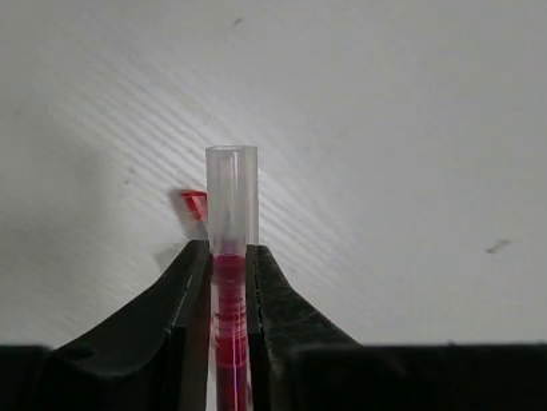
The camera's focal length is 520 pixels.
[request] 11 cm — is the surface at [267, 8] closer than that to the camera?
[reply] no
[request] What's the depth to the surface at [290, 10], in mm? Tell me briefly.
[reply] The surface at [290, 10] is at a depth of 232 mm.
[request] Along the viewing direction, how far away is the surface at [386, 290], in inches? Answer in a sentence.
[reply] The distance from the camera to the surface at [386, 290] is 10.9 in.
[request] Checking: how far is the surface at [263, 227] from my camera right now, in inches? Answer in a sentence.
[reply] The surface at [263, 227] lies at roughly 9.3 in from the camera.
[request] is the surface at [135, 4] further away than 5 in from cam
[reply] yes
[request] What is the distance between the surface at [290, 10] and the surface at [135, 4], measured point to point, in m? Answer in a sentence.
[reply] The actual distance between the surface at [290, 10] and the surface at [135, 4] is close to 0.070 m.
